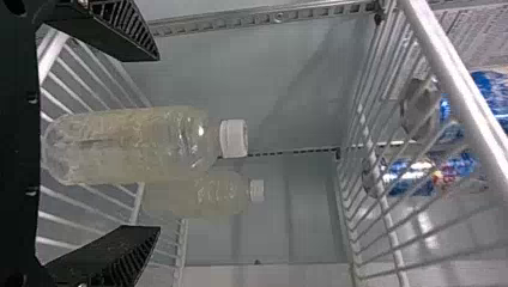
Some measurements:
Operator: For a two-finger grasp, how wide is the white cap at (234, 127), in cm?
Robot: approx. 2.2 centimeters
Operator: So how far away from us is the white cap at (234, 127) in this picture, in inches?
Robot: approx. 7.8 inches
